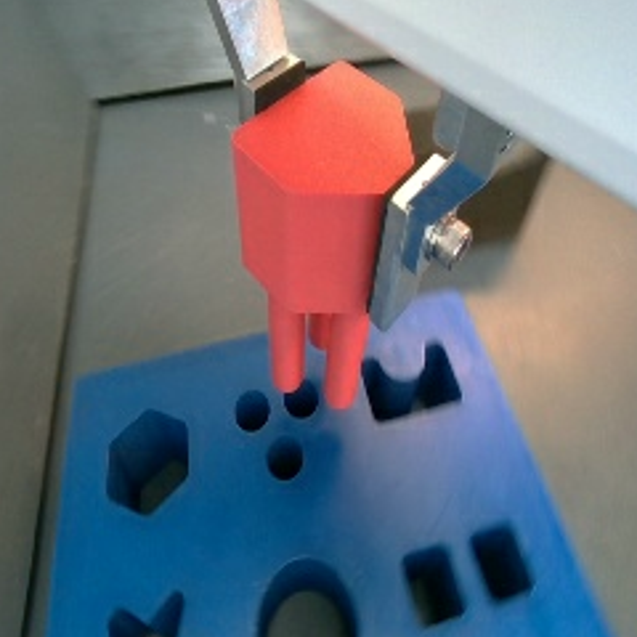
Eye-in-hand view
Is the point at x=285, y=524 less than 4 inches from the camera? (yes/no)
No
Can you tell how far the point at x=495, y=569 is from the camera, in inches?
About 8.4 inches
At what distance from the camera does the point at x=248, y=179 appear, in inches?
About 5.0 inches
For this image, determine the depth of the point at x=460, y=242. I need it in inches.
About 4.5 inches
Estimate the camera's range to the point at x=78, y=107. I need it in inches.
About 16.0 inches
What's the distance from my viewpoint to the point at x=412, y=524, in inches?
About 7.6 inches
